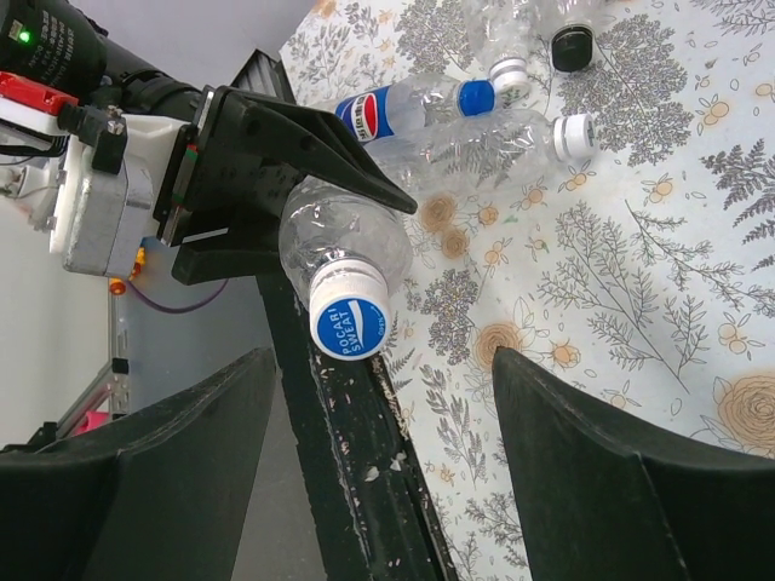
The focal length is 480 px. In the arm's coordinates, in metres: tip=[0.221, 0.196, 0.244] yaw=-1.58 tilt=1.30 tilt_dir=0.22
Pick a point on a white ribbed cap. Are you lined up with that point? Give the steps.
White ribbed cap: at (510, 78)
Where the gripper would land if lowered vertically: (604, 415)
Gap right in the picture ~ -0.028 m
Gap up in the picture ~ 0.278 m
Picture right, in the arm's axes = (cos(yaw), sin(yaw)) = (cos(-1.58), sin(-1.58)) = (-0.009, -1.000)
Picture up, in the arm's axes = (-sin(yaw), cos(yaw)) = (1.000, -0.009)
Move = gap right * picture right + gap up * picture up = -0.028 * (-0.009, -1.000) + 0.278 * (1.000, -0.009) = (0.278, 0.025) m
Target = tip + move = (0.221, 0.196) + (0.278, 0.025) = (0.499, 0.221) m
Length of the move = sqrt(0.278**2 + 0.025**2) = 0.279 m
Lined up (within 0.02 m)? 0.279 >= 0.02, so no
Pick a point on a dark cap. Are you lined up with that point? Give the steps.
Dark cap: at (574, 41)
Where the gripper would land if lowered vertically: (604, 415)
Gap right in the picture ~ 0.029 m (measured parallel to the ground, though from here the point appears left of the landing spot)
Gap up in the picture ~ 0.272 m
Picture right, in the arm's axes = (cos(yaw), sin(yaw)) = (cos(-1.58), sin(-1.58)) = (-0.009, -1.000)
Picture up, in the arm's axes = (-sin(yaw), cos(yaw)) = (1.000, -0.009)
Move = gap right * picture right + gap up * picture up = 0.029 * (-0.009, -1.000) + 0.272 * (1.000, -0.009) = (0.272, -0.031) m
Target = tip + move = (0.221, 0.196) + (0.272, -0.031) = (0.493, 0.165) m
Length of the move = sqrt(0.272**2 + (-0.031)**2) = 0.274 m
Lined up (within 0.02 m)? 0.274 >= 0.02, so no
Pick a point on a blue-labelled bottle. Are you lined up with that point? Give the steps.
Blue-labelled bottle: at (424, 99)
Where the gripper would land if lowered vertically: (604, 415)
Gap right in the picture ~ -0.105 m
Gap up in the picture ~ 0.287 m
Picture right, in the arm's axes = (cos(yaw), sin(yaw)) = (cos(-1.58), sin(-1.58)) = (-0.009, -1.000)
Picture up, in the arm's axes = (-sin(yaw), cos(yaw)) = (1.000, -0.009)
Move = gap right * picture right + gap up * picture up = -0.105 * (-0.009, -1.000) + 0.287 * (1.000, -0.009) = (0.288, 0.102) m
Target = tip + move = (0.221, 0.196) + (0.288, 0.102) = (0.509, 0.298) m
Length of the move = sqrt(0.288**2 + 0.102**2) = 0.306 m
Lined up (within 0.02 m)? 0.306 >= 0.02, so no
